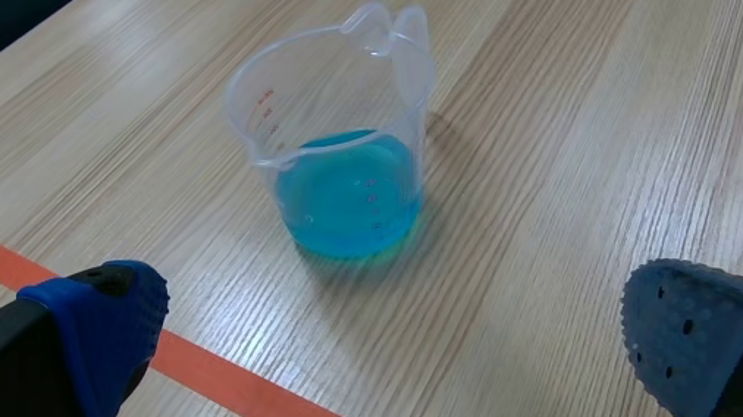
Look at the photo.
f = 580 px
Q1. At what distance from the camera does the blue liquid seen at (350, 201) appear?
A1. roughly 260 mm

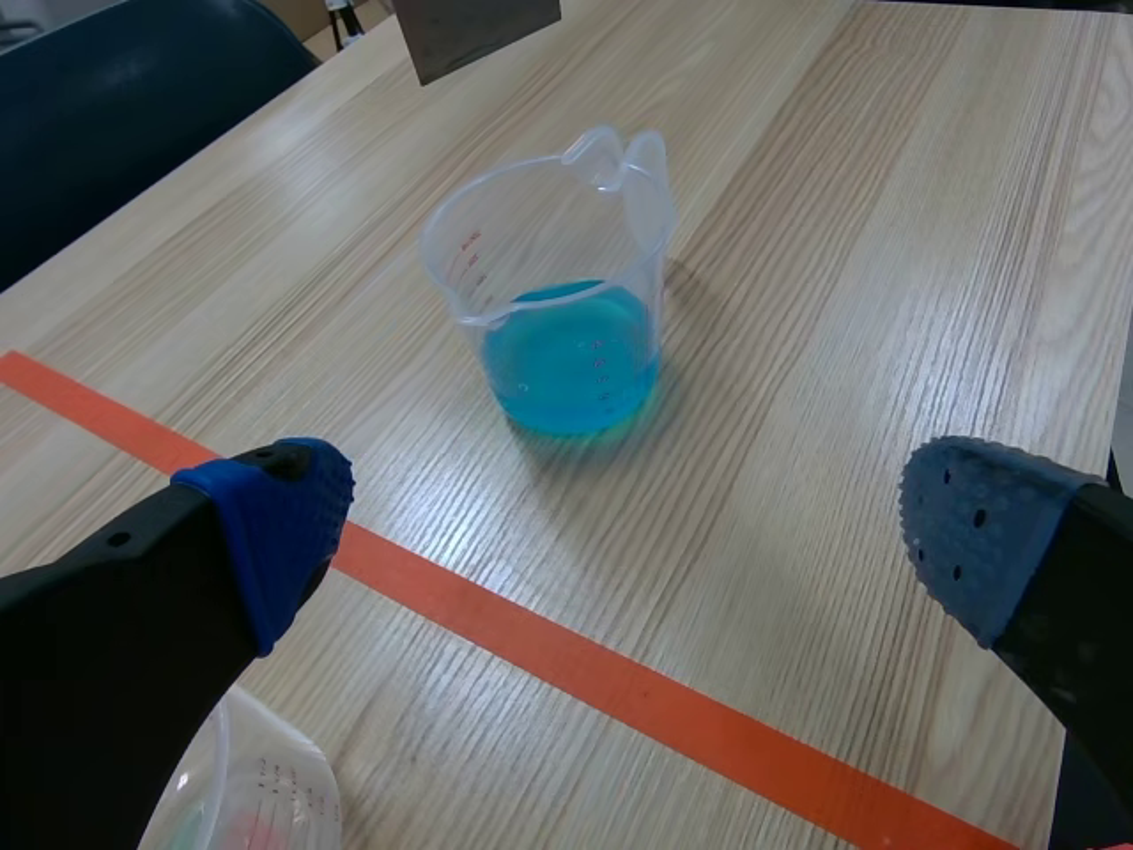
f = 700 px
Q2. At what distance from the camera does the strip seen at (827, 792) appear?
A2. roughly 203 mm

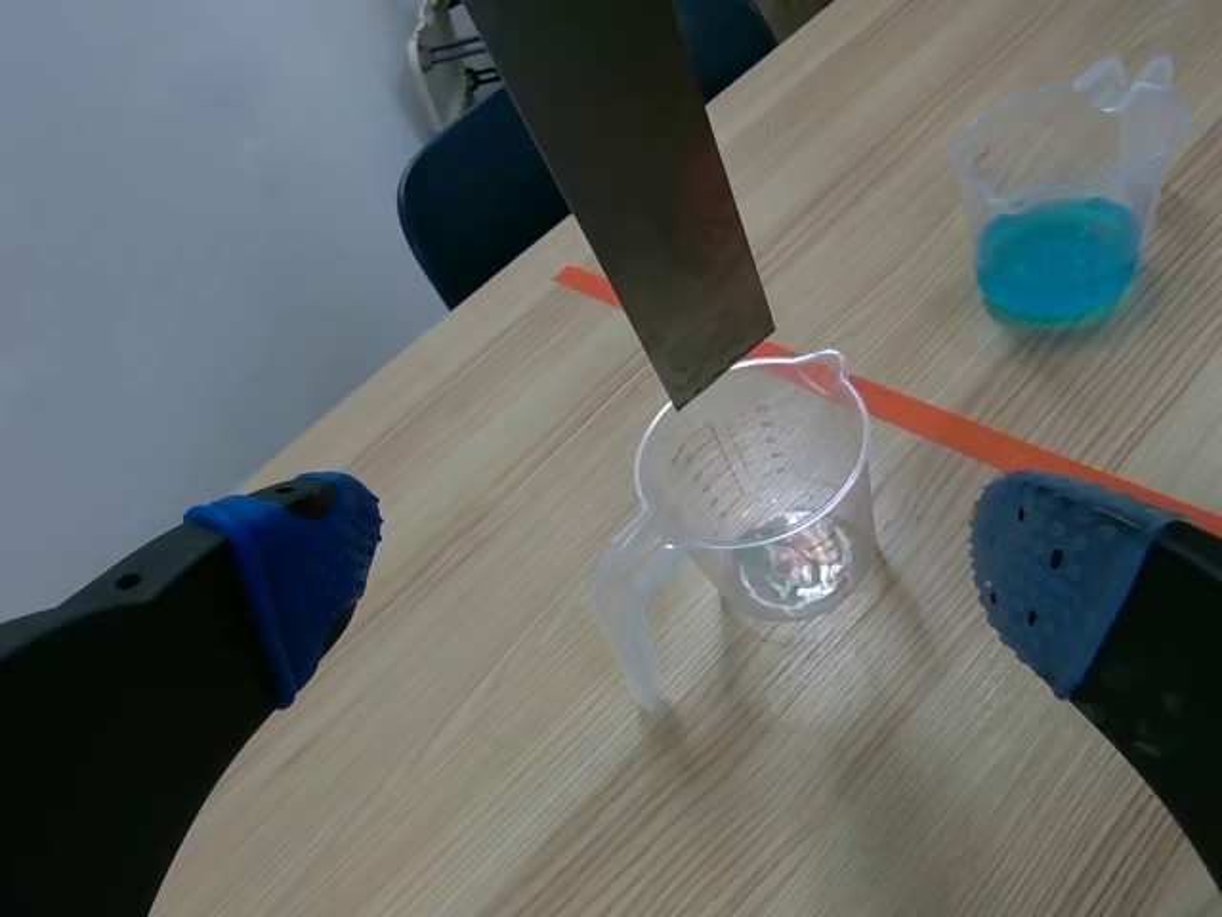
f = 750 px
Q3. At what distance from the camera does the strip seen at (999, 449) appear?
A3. roughly 348 mm

